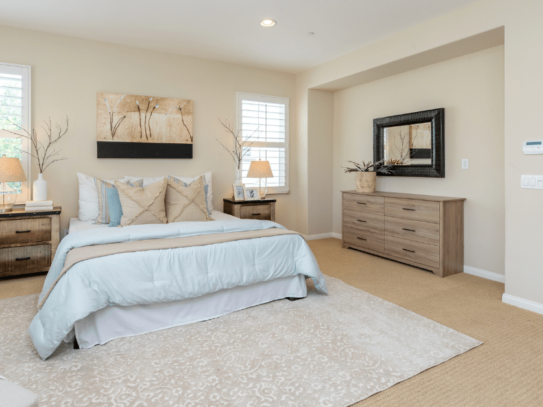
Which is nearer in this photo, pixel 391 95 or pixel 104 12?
pixel 104 12

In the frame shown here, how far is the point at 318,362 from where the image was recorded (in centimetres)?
209

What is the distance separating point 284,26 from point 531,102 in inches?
91.5

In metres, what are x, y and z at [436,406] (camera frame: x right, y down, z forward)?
(0.76, 0.94, 1.75)

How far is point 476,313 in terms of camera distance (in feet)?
9.48

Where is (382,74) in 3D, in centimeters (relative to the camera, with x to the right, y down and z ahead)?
(138, -162, 466)

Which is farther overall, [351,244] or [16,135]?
[351,244]

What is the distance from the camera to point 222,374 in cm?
194

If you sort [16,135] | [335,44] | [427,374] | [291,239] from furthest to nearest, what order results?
1. [335,44]
2. [16,135]
3. [291,239]
4. [427,374]

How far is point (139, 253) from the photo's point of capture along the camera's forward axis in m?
2.41

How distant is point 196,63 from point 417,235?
11.4ft

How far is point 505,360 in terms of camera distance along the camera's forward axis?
7.14 ft

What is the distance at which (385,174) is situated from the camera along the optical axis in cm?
492

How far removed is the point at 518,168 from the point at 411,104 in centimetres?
181

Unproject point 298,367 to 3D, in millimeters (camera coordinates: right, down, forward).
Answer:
(147, 908, 2037)

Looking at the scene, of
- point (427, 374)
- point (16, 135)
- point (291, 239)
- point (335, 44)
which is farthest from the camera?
point (335, 44)

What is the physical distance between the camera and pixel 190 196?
3.77m

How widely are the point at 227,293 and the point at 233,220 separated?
887 millimetres

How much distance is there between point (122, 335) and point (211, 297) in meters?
0.65

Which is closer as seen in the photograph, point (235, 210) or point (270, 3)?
point (270, 3)

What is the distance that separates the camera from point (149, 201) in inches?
137

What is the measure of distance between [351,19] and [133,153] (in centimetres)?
282

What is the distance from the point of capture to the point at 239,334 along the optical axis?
242 centimetres
